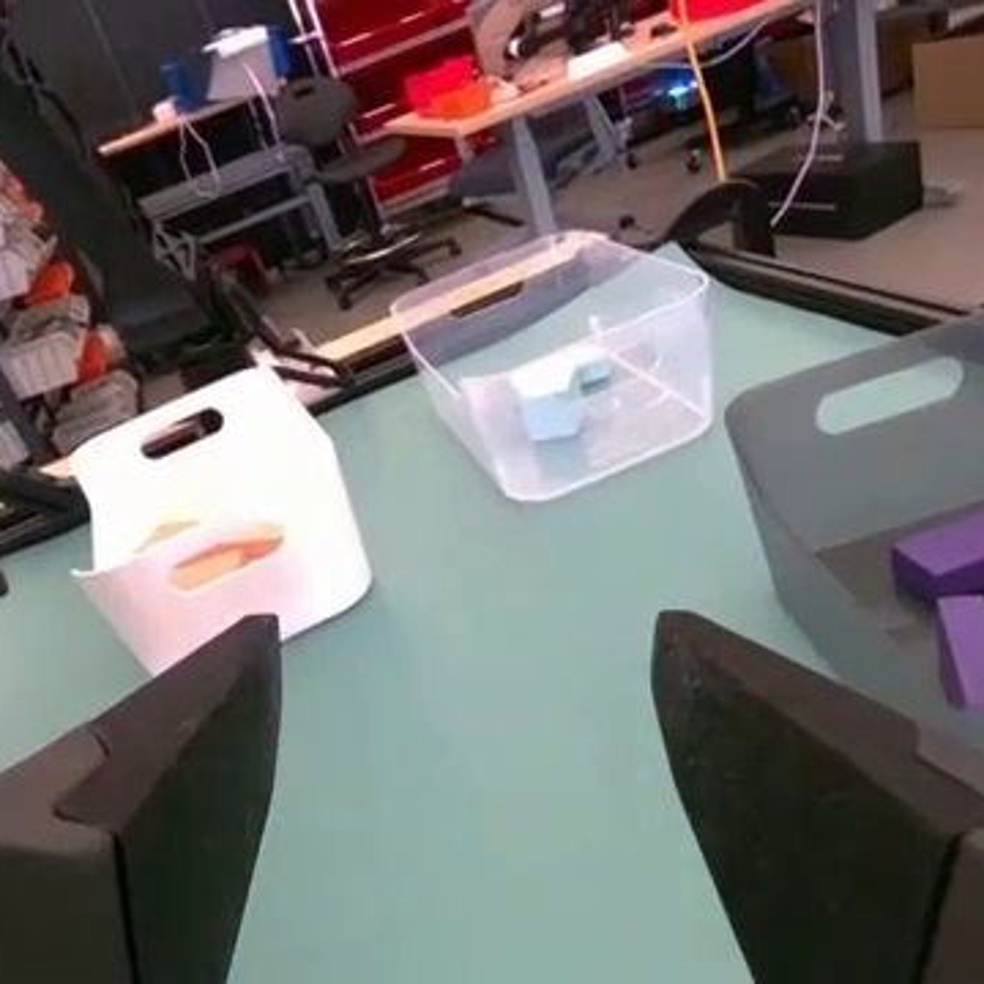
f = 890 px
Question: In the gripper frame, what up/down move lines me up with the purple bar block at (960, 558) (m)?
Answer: The gripper's vertical error to the purple bar block at (960, 558), expressed in its own frame, is 0.074 meters down.

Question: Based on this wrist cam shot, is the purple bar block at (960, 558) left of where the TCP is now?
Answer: no

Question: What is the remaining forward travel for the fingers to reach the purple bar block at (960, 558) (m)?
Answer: Along the gripper's pointing direction, the purple bar block at (960, 558) lies ahead of the fingertips by 0.188 meters.

